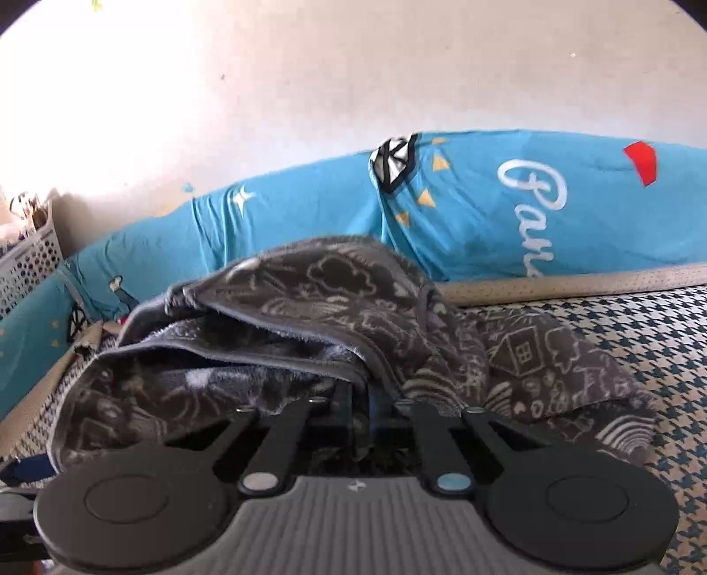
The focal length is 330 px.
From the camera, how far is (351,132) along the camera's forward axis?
40.8 centimetres

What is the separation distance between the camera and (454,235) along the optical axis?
13.54 inches

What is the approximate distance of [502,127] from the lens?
0.36 meters

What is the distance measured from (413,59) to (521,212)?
9.61 inches

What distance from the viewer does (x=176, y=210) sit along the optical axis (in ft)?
1.44

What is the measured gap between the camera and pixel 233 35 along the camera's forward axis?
0.34 metres

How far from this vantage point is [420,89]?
0.36 m

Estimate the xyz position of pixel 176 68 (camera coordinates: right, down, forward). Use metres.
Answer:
(-0.286, -0.382, 0.368)

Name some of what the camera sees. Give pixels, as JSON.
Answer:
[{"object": "garment", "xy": [335, 309]}]

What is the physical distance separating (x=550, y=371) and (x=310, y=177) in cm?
32.6

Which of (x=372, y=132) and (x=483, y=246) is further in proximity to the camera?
(x=372, y=132)

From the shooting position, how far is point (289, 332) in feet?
0.49

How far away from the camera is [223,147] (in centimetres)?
44.3

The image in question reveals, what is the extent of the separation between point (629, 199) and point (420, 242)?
0.878 ft

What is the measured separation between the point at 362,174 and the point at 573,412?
1.031ft

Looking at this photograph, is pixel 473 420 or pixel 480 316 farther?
pixel 480 316

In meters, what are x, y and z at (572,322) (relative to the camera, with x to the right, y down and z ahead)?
(0.216, 0.015, 0.277)

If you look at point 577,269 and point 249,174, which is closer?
point 577,269
